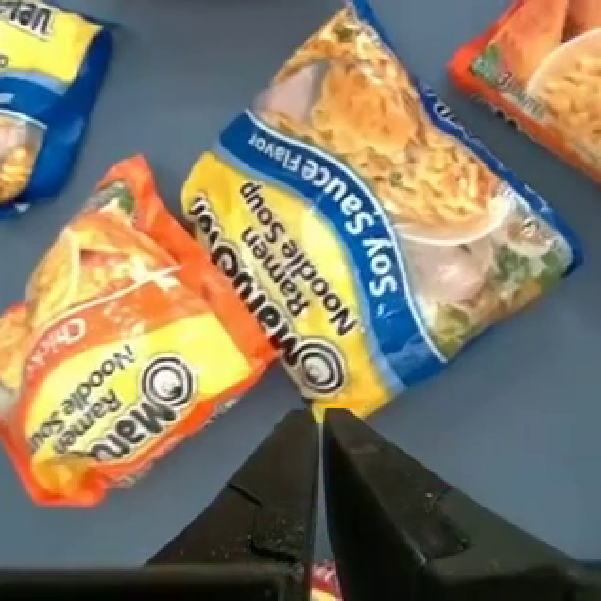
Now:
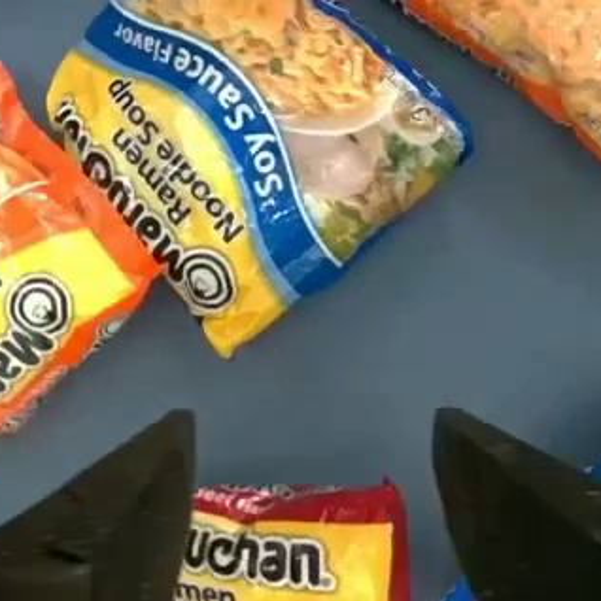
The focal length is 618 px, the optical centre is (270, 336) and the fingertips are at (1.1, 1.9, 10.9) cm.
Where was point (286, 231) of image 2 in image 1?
[396, 328]
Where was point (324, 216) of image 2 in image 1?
[433, 316]
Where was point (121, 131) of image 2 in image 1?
[250, 229]
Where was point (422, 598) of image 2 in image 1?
out of view
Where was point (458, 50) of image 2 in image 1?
[569, 167]
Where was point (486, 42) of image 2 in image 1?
[598, 165]
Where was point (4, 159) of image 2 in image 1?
[142, 245]
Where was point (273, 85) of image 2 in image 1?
[392, 196]
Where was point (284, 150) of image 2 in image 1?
[399, 255]
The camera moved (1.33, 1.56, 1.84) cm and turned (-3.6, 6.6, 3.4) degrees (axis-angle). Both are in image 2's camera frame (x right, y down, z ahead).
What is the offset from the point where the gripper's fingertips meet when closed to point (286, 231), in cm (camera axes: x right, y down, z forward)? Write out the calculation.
Match in image 1: (396, 328)
Lens distortion: small
With the camera's turn undone = (396, 328) rotated by (3.6, -6.6, -3.4) degrees = (322, 284)
Disparity in y = 284 - 231 = 53 px
Pixels from centre = 284 - 336 = -52 px
Depth = (focal length * move down - pixels from centre * move ahead) / disparity = (618 * 1.56 - (-52) * 1.84) / 53 = (964.08 - (-95.68)) / 53 = 1059.76 / 53 = 20.0 cm
Right of the camera = (x - centre x) * depth / focal length = (286 - 270) * 20.0 / 618 = 0.5 cm
Down from the camera = (y - centre y) * depth / focal length = (231 - 336) * 20.0 / 618 = -3.4 cm
Offset = (right, down, depth) - fingertips = (0.5, -3.4, 20.0) - (1.1, 1.9, 10.9) = (-0.6, -5.3, 9.1) cm
Between the fingers? no
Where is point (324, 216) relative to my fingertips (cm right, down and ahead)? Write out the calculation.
Match in image 1: (433, 316)
Lens distortion: small
With the camera's turn undone = (433, 316) rotated by (3.6, -6.6, -3.4) degrees = (357, 271)
Disparity in y = 271 - 216 = 55 px
Pixels from centre = 271 - 336 = -65 px
Depth = (focal length * move down - pixels from centre * move ahead) / disparity = (618 * 1.56 - (-65) * 1.84) / 55 = (964.08 - (-119.6)) / 55 = 1083.68 / 55 = 19.7 cm
Right of the camera = (x - centre x) * depth / focal length = (324 - 270) * 19.7 / 618 = 1.7 cm
Down from the camera = (y - centre y) * depth / focal length = (216 - 336) * 19.7 / 618 = -3.8 cm
Offset = (right, down, depth) - fingertips = (1.7, -3.8, 19.7) - (1.1, 1.9, 10.9) = (0.6, -5.7, 8.8) cm
Between the fingers? no
